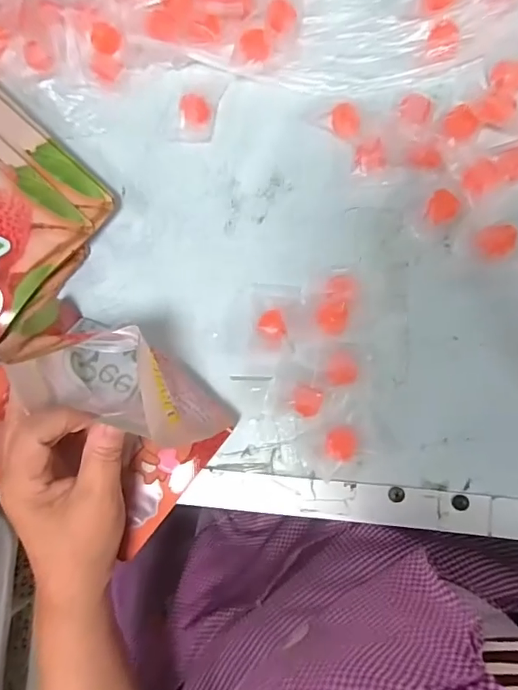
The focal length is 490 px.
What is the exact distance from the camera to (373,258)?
32.5 centimetres

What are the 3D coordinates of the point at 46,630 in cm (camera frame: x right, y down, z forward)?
(-12.6, 17.0, 29.2)

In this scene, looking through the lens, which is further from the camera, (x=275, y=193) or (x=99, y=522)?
(x=275, y=193)

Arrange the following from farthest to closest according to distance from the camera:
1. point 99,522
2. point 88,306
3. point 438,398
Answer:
point 88,306
point 438,398
point 99,522

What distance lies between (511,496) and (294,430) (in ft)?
0.462

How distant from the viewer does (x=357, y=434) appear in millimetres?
317

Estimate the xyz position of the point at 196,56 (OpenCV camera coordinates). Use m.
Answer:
(-0.044, -0.202, 0.346)

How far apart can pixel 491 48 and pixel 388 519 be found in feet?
1.035

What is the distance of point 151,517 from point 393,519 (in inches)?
6.33

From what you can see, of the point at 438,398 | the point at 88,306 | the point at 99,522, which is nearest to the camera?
the point at 99,522

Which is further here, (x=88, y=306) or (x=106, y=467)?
(x=88, y=306)

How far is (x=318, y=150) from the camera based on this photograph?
1.123ft

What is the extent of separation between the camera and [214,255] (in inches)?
13.50

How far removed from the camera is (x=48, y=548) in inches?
11.07

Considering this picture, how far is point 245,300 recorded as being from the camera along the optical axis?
33.6 centimetres

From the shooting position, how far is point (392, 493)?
313mm

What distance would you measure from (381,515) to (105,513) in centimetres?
17.0

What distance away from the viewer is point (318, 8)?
34.9 centimetres

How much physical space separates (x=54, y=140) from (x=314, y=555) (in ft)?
1.151

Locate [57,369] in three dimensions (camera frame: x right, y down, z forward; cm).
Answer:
(-12.8, 1.6, 31.2)

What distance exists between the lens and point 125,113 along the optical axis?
36.1cm

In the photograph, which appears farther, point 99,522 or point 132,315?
point 132,315

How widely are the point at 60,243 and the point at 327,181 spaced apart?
18.7 centimetres
